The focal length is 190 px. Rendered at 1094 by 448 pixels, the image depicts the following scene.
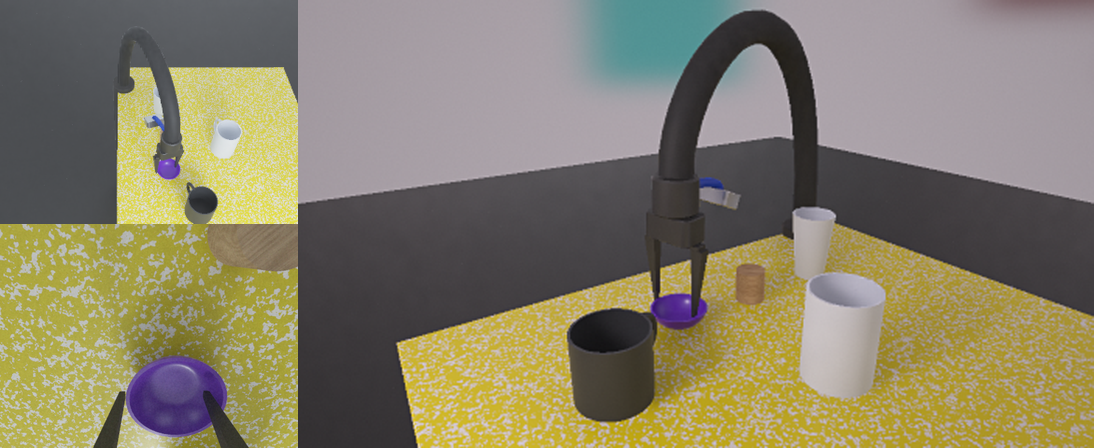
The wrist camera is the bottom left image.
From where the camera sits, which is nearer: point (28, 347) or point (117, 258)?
point (117, 258)

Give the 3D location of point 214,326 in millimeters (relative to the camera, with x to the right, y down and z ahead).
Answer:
(53, -8, 151)

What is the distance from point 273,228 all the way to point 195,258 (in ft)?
0.180

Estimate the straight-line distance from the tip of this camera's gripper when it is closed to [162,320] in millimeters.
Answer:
61

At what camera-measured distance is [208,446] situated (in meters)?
0.206

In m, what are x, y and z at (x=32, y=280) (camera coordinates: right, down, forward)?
(-0.087, -0.042, 0.140)

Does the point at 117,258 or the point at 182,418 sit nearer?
the point at 117,258

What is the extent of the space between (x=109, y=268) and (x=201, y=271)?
0.067 metres

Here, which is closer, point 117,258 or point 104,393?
point 117,258

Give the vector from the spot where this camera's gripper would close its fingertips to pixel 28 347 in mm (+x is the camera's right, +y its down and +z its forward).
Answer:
(-118, -38, 7)

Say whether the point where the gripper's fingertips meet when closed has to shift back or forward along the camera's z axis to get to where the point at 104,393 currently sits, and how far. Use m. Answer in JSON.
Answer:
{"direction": "forward", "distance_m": 0.024}

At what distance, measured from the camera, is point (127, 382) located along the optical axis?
174 mm

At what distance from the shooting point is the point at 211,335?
15.4cm

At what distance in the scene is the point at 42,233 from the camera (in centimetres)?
12.7

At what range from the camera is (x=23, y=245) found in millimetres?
130

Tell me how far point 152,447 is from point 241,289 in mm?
185

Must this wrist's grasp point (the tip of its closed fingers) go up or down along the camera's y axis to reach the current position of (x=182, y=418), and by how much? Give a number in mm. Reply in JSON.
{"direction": "down", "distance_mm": 28}

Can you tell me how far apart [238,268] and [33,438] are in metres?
0.262

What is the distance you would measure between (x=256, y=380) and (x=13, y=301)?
0.217 meters

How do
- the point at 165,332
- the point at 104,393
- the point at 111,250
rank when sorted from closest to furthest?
the point at 111,250 → the point at 165,332 → the point at 104,393

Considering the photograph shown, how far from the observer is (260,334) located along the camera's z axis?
0.501 feet

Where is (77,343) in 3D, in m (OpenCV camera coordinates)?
(-0.062, 0.007, 0.160)

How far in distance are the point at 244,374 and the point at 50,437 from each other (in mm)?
213

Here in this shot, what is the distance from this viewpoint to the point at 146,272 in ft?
0.445

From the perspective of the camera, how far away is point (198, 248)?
129 mm

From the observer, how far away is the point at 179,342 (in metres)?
0.157

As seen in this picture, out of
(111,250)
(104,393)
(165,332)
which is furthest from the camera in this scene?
(104,393)
